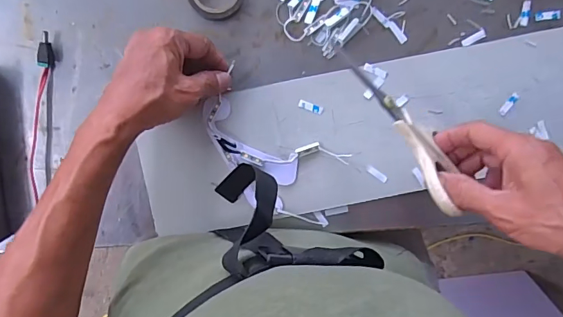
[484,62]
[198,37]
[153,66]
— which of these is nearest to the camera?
[153,66]

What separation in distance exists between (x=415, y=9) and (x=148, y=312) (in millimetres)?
380

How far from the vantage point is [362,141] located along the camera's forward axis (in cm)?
46.6

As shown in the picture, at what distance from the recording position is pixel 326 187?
1.537 feet

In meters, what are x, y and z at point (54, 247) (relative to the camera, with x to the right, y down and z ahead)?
(-0.160, 0.063, 0.296)

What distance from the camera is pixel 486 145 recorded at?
0.363 meters

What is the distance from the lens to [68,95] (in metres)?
0.427

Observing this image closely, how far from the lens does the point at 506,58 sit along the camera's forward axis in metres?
0.479

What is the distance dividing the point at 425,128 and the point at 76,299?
0.366m

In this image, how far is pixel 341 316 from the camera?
0.262 metres

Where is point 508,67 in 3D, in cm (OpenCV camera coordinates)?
(23.4, -9.5, 48.1)

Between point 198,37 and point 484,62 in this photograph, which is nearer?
point 198,37

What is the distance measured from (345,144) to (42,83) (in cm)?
31.3

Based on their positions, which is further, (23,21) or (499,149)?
(23,21)

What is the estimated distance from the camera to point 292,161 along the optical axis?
455mm

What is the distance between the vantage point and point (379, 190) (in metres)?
0.478

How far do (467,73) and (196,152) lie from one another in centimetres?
29.2

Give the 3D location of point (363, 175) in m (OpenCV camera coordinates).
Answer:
(0.084, 0.018, 0.470)

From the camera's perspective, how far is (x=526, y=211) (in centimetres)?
33.1

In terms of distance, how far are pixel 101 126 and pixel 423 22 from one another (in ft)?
1.092

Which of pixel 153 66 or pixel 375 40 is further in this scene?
pixel 375 40

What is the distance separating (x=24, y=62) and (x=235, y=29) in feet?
0.702

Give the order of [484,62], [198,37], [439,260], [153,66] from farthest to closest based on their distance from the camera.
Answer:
1. [439,260]
2. [484,62]
3. [198,37]
4. [153,66]
